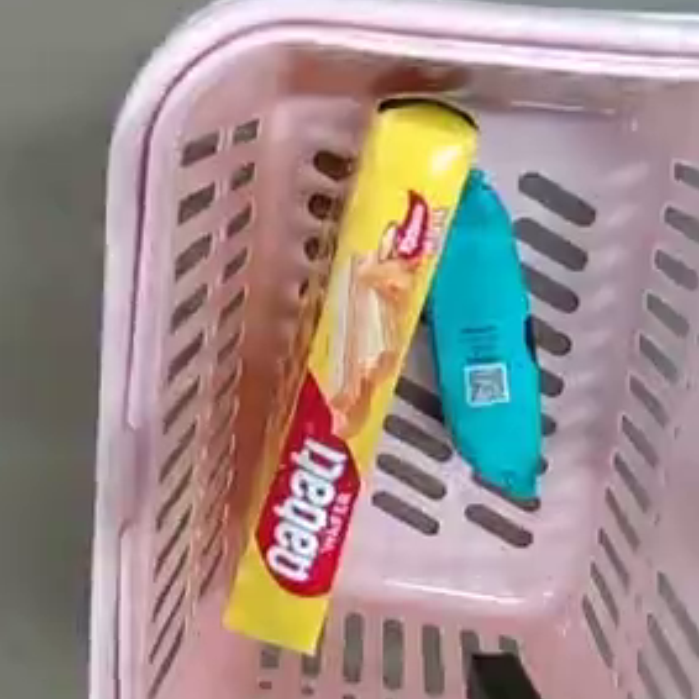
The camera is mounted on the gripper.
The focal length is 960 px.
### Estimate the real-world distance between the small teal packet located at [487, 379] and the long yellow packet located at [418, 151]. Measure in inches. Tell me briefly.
Around 4.1 inches, point to point.

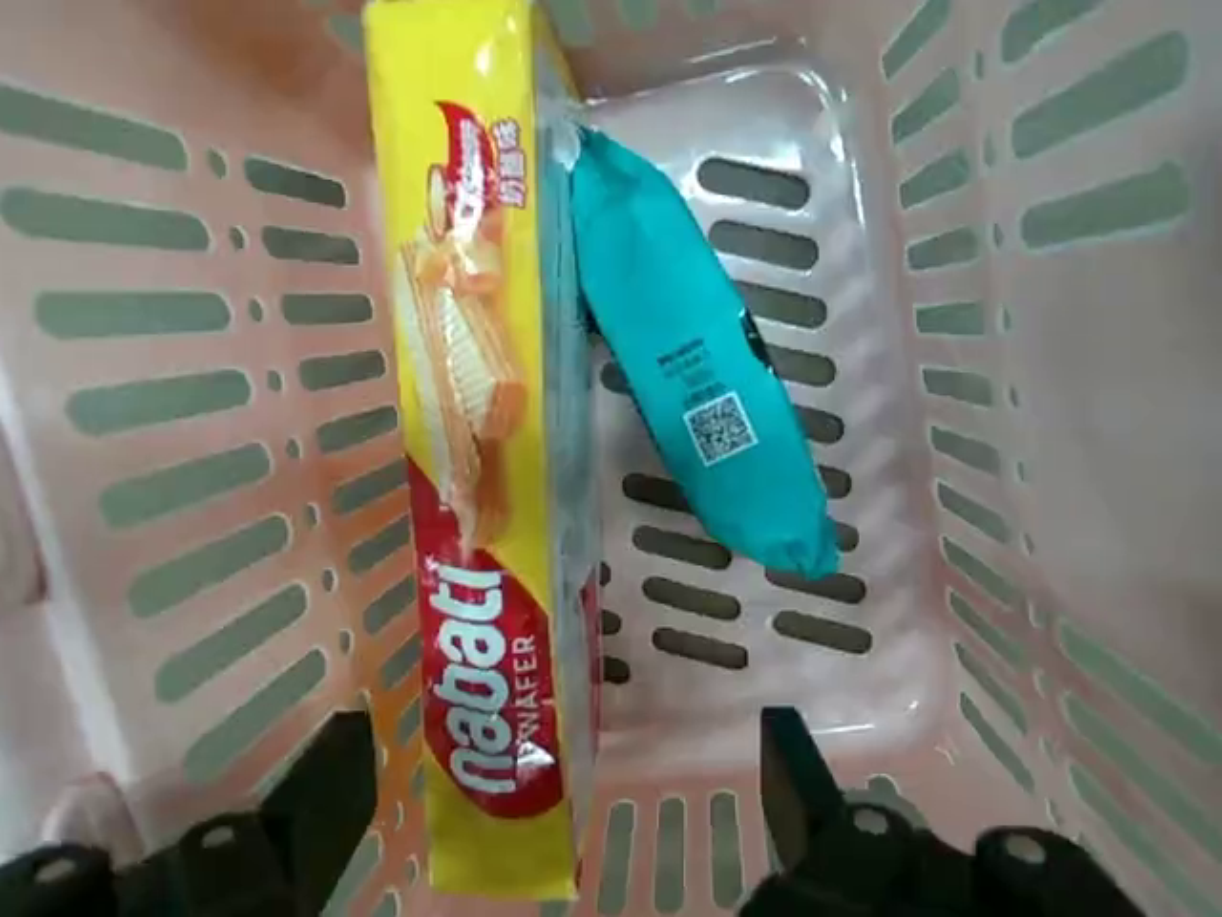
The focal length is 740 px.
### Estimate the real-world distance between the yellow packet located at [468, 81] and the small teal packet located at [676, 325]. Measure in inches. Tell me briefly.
Around 3.0 inches, point to point.

